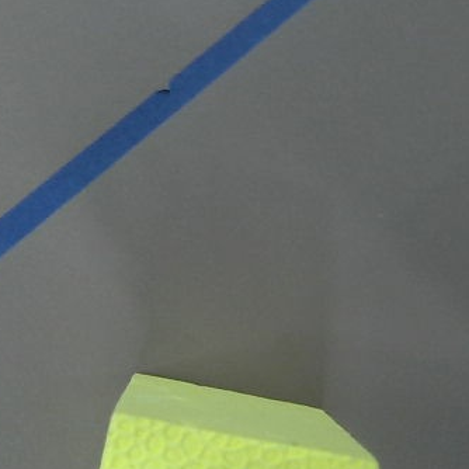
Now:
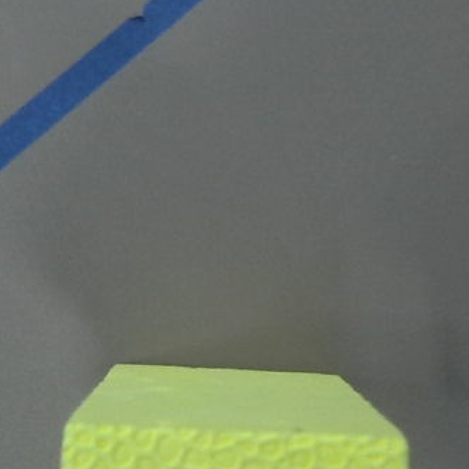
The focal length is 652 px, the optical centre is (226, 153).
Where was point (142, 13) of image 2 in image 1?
[168, 86]
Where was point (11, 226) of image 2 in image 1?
[53, 269]
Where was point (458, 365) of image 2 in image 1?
[432, 394]
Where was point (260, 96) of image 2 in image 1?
[267, 160]
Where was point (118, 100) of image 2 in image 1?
[146, 161]
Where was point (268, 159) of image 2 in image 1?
[274, 214]
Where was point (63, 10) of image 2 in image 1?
[100, 83]
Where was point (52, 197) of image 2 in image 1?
[89, 244]
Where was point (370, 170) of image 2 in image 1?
[360, 225]
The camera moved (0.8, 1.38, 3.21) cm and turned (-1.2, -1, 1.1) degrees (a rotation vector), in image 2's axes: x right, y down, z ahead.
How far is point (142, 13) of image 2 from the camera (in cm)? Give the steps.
Same point in image 1: (168, 86)
Lens distortion: small
Without the rotation = (168, 86) rotated by (1.2, 1, -1.1) degrees = (178, 73)
Parallax in y = 73 − 13 = 60 px
Pixels from centre = 73 − 153 = -80 px
Depth = (focal length × move down − pixels from centre × move ahead) ÷ parallax = (652 × 1.38 − (-80) × 3.21) ÷ 60 = (899.76 − (-256.8)) ÷ 60 = 1156.56 ÷ 60 = 19.3 cm
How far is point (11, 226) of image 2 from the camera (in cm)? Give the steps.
Same point in image 1: (53, 269)
Lens distortion: small
Without the rotation = (53, 269) rotated by (1.2, 1, -1.1) degrees = (68, 258)
Parallax in x = 68 − 11 = 57 px
Pixels from centre = 68 − 226 = -158 px
Depth = (focal length × move right − pixels from centre × move ahead) ÷ parallax = (652 × 0.8 − (-158) × 3.21) ÷ 57 = (521.6 − (-507.18)) ÷ 57 = 1028.78 ÷ 57 = 18.0 cm
